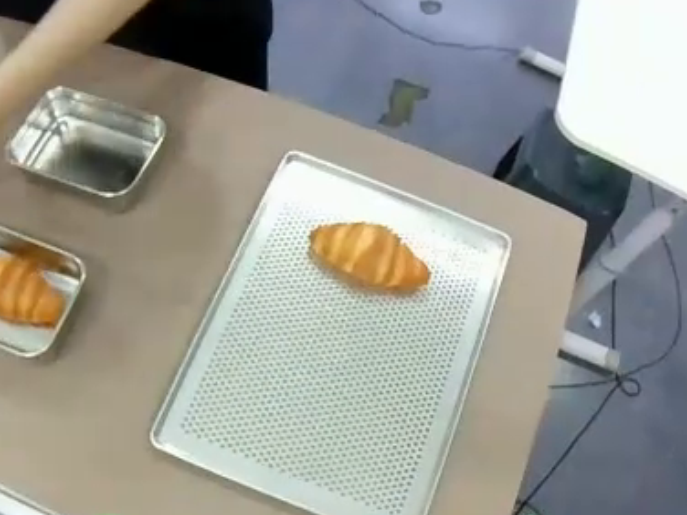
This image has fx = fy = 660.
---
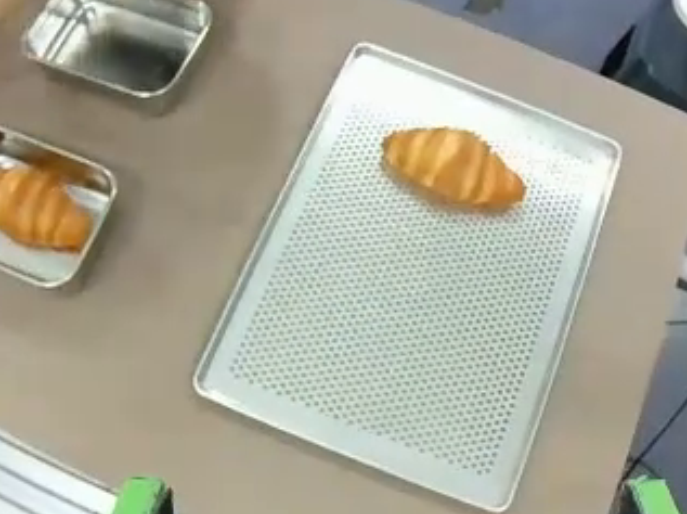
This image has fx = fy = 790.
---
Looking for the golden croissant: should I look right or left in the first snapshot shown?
left

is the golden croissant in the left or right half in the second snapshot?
left

